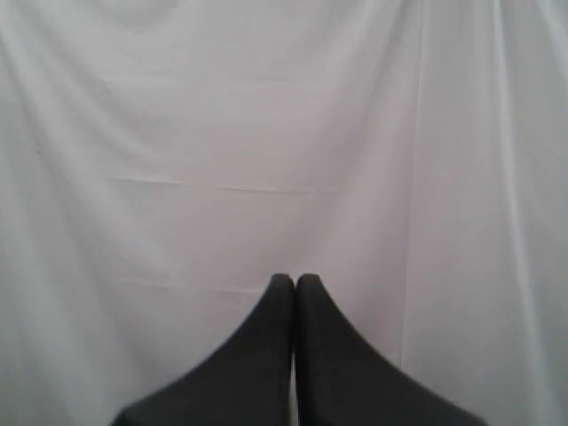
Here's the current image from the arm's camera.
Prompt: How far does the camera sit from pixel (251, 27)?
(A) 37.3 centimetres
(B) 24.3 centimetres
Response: A

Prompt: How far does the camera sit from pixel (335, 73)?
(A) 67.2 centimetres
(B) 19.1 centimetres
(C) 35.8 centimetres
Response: C

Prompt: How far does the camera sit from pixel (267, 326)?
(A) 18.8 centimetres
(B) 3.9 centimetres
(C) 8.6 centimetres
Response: C

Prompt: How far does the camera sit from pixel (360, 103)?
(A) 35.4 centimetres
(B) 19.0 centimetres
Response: A

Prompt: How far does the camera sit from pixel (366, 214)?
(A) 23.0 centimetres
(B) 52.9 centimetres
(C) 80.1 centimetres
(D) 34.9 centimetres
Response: D

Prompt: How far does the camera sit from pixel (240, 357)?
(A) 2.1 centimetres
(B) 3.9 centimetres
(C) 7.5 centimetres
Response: C

